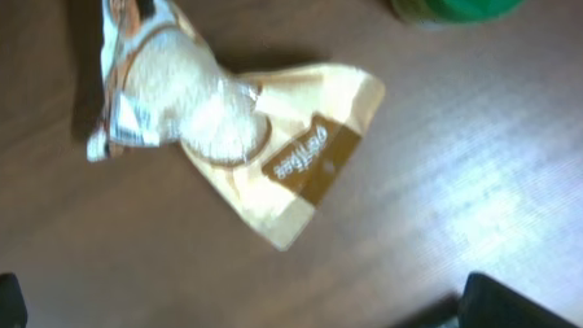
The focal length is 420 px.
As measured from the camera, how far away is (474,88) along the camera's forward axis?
368mm

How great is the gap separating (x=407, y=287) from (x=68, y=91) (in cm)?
34.8

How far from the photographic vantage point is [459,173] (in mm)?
385

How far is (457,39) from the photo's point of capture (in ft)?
1.168

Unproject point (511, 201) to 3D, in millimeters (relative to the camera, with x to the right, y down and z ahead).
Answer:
(194, 33, 397)

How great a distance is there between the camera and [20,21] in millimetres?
311

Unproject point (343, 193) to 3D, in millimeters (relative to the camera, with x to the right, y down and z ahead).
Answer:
(45, 26, 378)

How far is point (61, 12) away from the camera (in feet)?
1.029

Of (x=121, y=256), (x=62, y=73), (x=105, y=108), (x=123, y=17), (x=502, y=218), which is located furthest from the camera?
(x=502, y=218)

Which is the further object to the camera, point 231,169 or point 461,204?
point 461,204

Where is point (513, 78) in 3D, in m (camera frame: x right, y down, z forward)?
(0.185, -0.073, 0.370)

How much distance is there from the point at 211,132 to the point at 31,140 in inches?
6.46

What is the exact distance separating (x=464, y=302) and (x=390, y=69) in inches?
11.10

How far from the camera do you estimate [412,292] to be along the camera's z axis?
0.409m

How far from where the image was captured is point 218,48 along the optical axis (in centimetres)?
33.5

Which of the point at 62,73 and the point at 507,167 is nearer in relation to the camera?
the point at 62,73

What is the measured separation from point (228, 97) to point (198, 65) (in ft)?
0.094

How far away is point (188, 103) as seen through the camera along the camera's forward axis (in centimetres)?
27.5

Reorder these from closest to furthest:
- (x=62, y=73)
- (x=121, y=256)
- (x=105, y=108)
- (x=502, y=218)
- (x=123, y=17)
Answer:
(x=123, y=17) < (x=105, y=108) < (x=62, y=73) < (x=121, y=256) < (x=502, y=218)

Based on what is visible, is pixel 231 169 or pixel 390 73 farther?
pixel 390 73

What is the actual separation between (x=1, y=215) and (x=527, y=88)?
468 mm

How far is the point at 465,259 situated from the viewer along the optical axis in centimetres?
40.7
